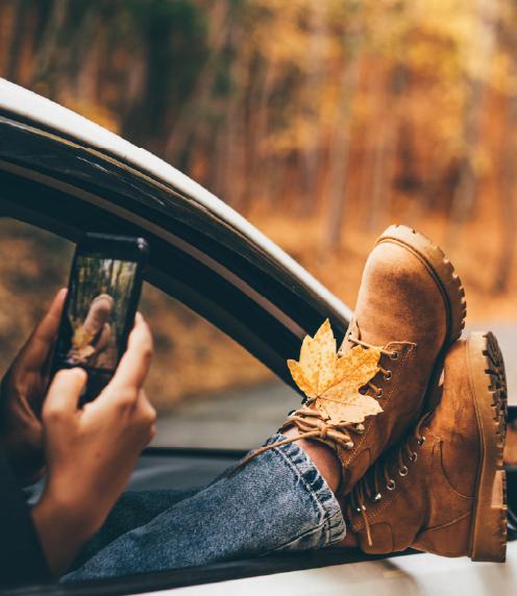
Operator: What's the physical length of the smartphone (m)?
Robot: 0.14 m.
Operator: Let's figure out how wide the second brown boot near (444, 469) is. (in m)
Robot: 0.11 m.
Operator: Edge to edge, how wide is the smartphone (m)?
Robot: 0.06 m.
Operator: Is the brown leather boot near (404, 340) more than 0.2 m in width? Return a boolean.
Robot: False
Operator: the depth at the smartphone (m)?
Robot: 1.12 m.
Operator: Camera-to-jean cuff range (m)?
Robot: 1.21 m.
